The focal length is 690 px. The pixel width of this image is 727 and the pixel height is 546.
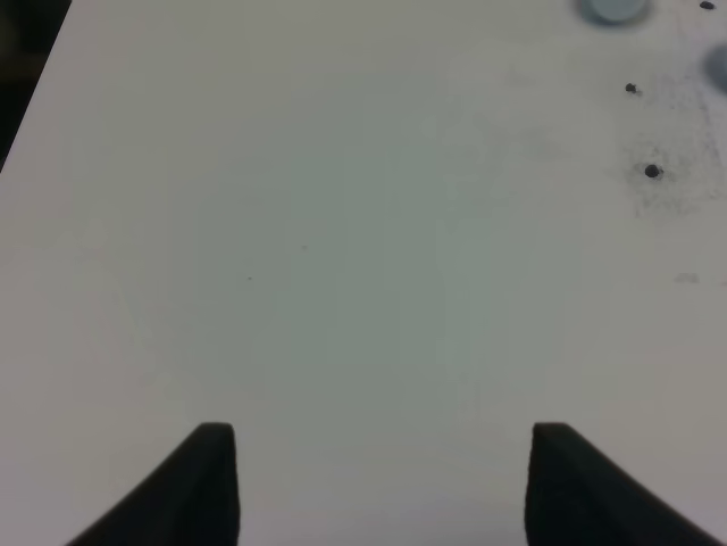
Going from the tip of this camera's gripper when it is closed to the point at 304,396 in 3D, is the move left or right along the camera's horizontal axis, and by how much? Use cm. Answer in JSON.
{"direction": "left", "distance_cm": 3.8}

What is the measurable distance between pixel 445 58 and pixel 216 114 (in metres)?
0.17

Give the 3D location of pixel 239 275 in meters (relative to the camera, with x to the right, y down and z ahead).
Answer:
(-0.078, -0.001, 0.413)

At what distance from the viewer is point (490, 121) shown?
1.551 feet

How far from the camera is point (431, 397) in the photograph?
364 millimetres

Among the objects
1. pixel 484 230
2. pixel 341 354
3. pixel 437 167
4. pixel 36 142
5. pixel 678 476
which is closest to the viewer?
pixel 678 476

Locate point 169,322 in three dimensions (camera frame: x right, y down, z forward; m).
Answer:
(-0.115, 0.026, 0.397)

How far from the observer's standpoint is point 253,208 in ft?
1.45

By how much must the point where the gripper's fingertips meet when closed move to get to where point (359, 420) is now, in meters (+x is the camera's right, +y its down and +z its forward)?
(-0.009, 0.044, 0.235)

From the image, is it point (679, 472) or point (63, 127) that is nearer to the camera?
point (679, 472)

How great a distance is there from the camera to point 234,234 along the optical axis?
0.43 metres

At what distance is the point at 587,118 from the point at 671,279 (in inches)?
5.21

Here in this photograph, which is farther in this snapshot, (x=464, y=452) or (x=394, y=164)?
(x=394, y=164)

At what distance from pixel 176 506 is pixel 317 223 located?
34.7 centimetres

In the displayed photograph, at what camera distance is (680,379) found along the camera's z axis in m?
0.36

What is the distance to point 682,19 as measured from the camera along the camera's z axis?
1.705 feet

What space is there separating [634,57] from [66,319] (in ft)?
1.38

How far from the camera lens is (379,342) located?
38.3cm

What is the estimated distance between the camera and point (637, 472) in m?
0.34

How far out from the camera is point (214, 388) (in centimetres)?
37.3

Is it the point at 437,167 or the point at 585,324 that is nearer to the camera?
the point at 585,324

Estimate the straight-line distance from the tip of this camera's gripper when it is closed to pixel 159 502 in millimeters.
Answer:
45

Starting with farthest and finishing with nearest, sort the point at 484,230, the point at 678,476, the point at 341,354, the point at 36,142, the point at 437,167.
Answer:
the point at 36,142, the point at 437,167, the point at 484,230, the point at 341,354, the point at 678,476

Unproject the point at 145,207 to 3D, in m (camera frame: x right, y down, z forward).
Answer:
(-0.144, -0.045, 0.446)

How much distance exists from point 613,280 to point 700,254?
2.16 inches

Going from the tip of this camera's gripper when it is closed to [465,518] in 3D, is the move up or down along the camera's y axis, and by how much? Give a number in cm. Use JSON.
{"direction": "down", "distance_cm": 8.4}

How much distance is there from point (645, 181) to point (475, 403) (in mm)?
189
